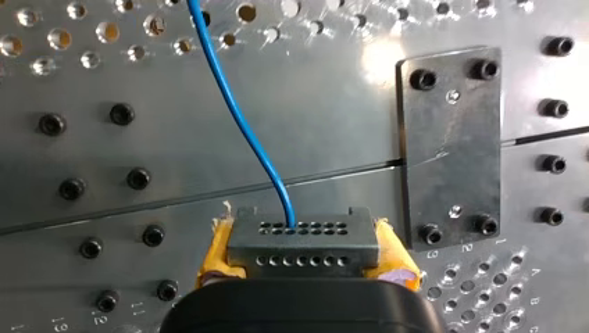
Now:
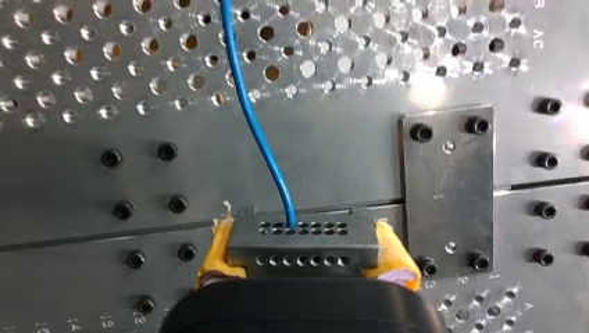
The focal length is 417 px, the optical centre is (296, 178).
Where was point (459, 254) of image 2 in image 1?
[463, 218]
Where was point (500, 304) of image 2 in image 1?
[507, 271]
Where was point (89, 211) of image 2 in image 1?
[28, 192]
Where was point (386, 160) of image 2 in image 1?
[383, 115]
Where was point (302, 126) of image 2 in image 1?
[285, 78]
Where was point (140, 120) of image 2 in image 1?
[86, 75]
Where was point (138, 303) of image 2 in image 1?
[97, 300]
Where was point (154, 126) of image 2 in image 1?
[104, 83]
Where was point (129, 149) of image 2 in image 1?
[74, 112]
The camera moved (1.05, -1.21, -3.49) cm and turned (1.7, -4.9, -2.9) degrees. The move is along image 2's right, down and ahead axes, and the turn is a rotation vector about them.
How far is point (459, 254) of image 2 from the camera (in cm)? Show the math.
Same point in image 1: (463, 218)
Lens distortion: small
With the camera's turn undone = (463, 218) rotated by (-1.7, 4.9, 2.9) degrees = (504, 242)
Parallax in x = 504 - 459 = 45 px
Pixels from centre = 504 - 296 = 208 px
Depth = (focal length * move right - pixels from centre * move ahead) / parallax = (417 * 1.05 - 208 * (-3.49)) / 45 = (437.85 - (-725.92)) / 45 = 1163.77 / 45 = 25.9 cm
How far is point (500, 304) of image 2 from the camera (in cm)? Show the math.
Same point in image 1: (507, 271)
Lens distortion: small
With the camera's turn undone = (507, 271) rotated by (-1.7, 4.9, 2.9) degrees = (550, 301)
Parallax in x = 550 - 500 = 50 px
Pixels from centre = 550 - 296 = 254 px
Depth = (focal length * move right - pixels from centre * move ahead) / parallax = (417 * 1.05 - 254 * (-3.49)) / 50 = (437.85 - (-886.46)) / 50 = 1324.31 / 50 = 26.5 cm
